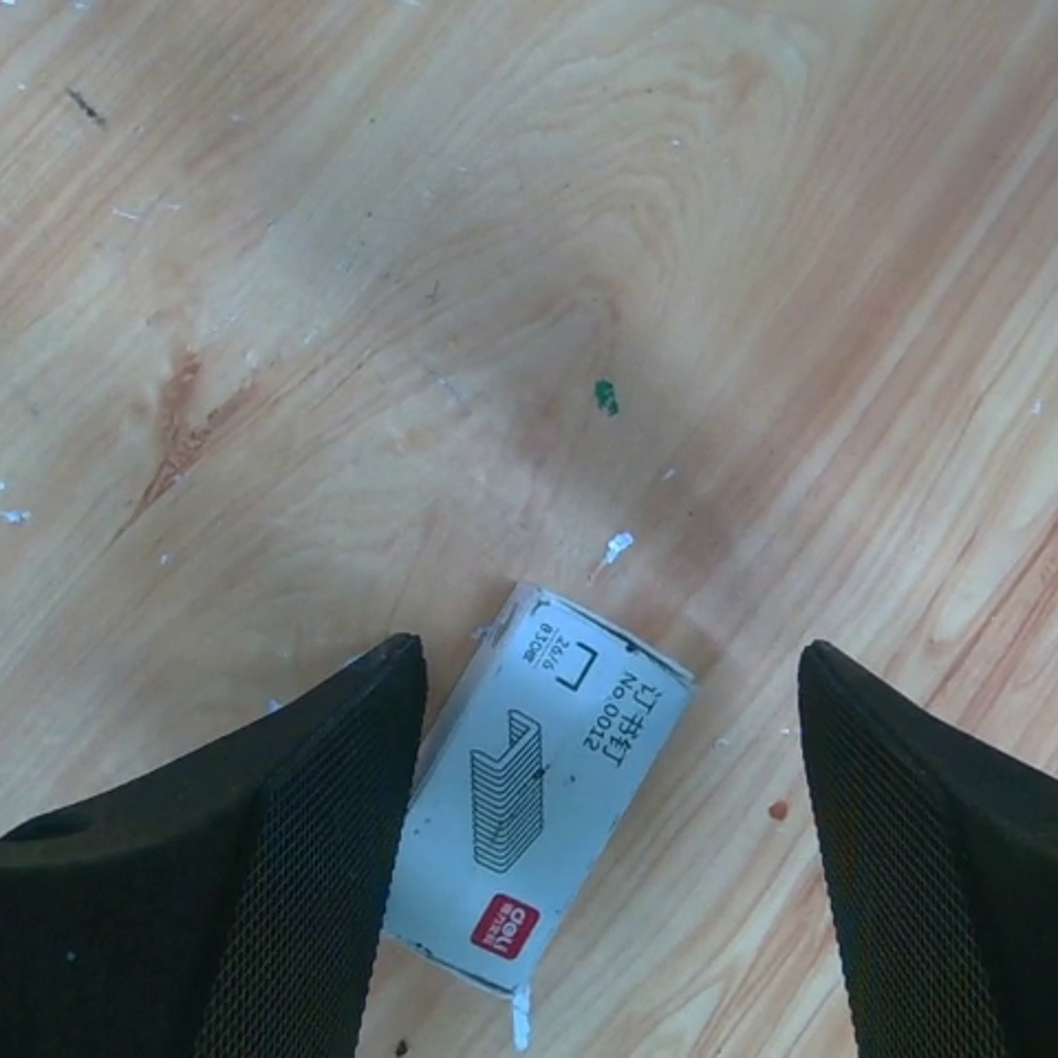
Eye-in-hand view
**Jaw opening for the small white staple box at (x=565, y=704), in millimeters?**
About 31 millimeters.

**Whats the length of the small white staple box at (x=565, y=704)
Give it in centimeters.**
About 5.5 centimeters, I think.

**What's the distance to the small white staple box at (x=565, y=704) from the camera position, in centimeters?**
Approximately 14.2 centimeters.

